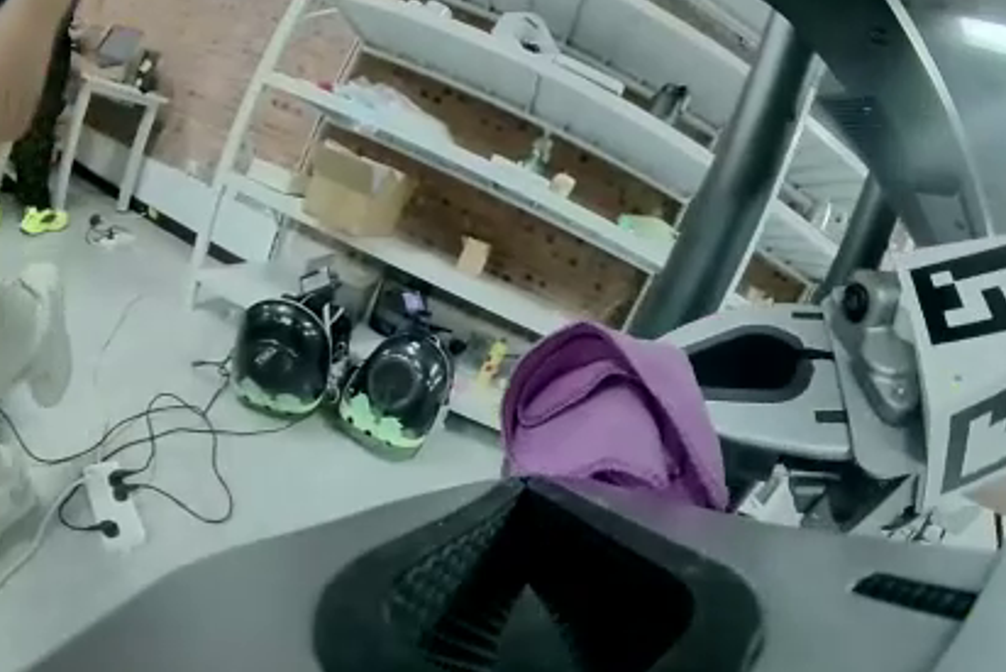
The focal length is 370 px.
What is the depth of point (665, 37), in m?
1.220
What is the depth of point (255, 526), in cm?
68.2
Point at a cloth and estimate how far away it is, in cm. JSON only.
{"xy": [599, 404], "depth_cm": 14.0}
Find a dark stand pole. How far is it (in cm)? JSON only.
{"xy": [719, 230], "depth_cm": 23.1}
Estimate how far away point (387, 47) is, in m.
1.539
